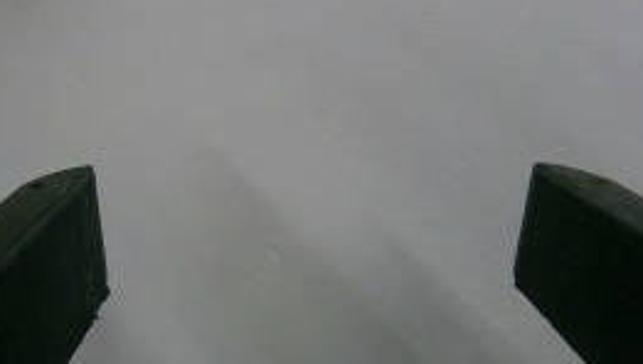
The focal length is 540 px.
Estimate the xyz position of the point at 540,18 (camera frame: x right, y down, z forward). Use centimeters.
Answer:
(6.4, -4.8, 16.6)

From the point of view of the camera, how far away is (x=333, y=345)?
12.3 centimetres

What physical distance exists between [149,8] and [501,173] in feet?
0.388

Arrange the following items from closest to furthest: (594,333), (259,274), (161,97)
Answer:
(594,333)
(259,274)
(161,97)

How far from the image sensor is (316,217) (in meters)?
0.138

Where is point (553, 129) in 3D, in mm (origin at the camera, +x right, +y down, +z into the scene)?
(61, -14, 149)

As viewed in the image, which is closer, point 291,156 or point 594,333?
point 594,333

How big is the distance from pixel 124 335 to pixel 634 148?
0.138 meters

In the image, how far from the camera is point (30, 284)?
0.070 m

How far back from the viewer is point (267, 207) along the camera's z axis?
0.139 meters

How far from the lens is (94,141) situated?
0.487ft

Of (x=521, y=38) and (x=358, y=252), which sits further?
(x=521, y=38)

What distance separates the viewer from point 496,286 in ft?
0.426

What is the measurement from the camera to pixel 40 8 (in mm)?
171

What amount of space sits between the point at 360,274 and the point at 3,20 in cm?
14.2

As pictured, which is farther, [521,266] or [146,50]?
[146,50]

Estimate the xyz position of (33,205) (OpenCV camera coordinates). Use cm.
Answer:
(-4.5, 0.4, 8.0)

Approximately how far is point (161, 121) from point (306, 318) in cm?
7.0

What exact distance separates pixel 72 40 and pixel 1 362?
5.05 inches

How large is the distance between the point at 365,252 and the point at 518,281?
4.0cm

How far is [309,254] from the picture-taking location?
0.134m

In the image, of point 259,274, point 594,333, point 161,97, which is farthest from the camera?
point 161,97

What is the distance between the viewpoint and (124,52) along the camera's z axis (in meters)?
0.162
